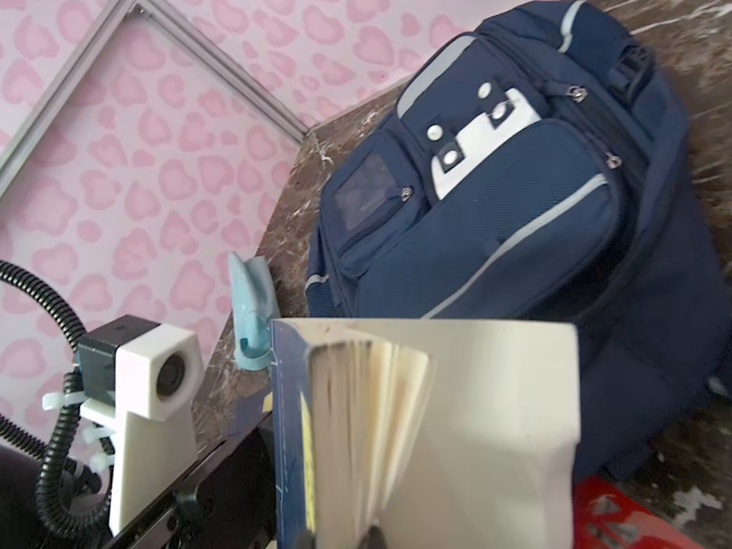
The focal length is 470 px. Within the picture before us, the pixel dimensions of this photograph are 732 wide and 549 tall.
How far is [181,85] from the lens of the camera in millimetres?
842

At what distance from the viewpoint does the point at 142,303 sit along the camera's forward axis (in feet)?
2.61

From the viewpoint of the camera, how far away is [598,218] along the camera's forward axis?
1.023 feet

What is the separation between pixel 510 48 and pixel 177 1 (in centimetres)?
62.3

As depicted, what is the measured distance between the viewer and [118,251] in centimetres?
76.8

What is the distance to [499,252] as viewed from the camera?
358 millimetres

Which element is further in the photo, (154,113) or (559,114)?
(154,113)

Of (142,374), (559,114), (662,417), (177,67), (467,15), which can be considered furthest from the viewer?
(177,67)

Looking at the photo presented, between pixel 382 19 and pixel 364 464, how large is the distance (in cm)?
71.8

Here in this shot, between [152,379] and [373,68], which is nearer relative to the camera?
[152,379]

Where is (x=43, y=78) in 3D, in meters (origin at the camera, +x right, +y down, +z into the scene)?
(-0.517, -0.294, 0.695)

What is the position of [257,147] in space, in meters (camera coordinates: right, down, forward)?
(-0.228, -0.248, 0.947)

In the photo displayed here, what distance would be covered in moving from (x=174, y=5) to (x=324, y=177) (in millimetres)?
408

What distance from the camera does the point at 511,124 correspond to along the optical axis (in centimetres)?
42.5

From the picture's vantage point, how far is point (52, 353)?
708mm

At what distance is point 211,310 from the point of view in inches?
34.45

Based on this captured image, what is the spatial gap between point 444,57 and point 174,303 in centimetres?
60.2

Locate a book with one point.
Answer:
[465, 441]
